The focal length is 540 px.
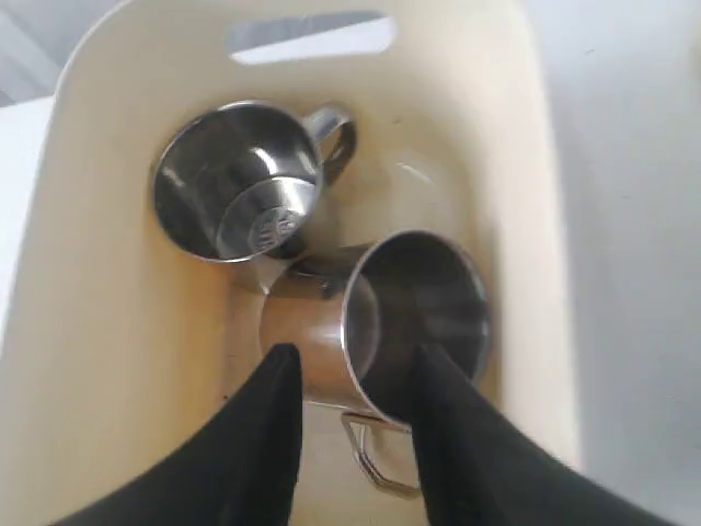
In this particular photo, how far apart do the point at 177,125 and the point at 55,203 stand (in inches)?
3.31

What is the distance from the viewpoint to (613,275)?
1.014 ft

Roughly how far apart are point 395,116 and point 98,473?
8.61 inches

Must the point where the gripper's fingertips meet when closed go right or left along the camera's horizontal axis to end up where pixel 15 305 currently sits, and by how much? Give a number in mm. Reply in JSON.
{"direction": "left", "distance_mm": 116}

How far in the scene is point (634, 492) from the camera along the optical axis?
0.273 metres

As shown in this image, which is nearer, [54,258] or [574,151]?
[54,258]

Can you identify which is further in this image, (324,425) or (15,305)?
(324,425)

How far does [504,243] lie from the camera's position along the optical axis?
0.723ft

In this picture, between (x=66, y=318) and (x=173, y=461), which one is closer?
(x=173, y=461)

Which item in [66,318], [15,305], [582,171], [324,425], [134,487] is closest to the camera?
[134,487]

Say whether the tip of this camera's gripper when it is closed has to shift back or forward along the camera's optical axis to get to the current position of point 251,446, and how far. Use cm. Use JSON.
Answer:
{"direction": "back", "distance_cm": 4.3}

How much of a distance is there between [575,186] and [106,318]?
0.268m

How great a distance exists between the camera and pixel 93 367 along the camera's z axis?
21.9cm

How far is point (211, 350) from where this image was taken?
1.030 feet

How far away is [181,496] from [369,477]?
24.4 cm

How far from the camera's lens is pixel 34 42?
436 mm

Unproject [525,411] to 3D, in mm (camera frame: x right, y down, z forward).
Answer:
(62, 61, 192)

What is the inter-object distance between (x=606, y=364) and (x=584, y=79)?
0.594 ft

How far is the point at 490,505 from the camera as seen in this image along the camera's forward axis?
63mm

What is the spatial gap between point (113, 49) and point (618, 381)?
0.961ft

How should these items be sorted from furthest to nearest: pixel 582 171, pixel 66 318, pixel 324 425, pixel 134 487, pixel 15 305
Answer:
pixel 582 171 > pixel 324 425 > pixel 66 318 > pixel 15 305 > pixel 134 487

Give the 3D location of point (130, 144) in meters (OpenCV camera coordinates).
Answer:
(-0.099, -0.043, 0.247)

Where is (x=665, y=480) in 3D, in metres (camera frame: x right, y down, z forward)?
(0.159, 0.121, 0.273)

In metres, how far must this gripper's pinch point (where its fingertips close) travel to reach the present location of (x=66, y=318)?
0.139

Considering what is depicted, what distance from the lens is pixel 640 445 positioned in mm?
280

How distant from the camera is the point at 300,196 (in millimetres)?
325

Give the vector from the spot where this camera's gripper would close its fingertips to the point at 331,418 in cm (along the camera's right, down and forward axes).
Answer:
(-1.1, 6.7, 18.0)
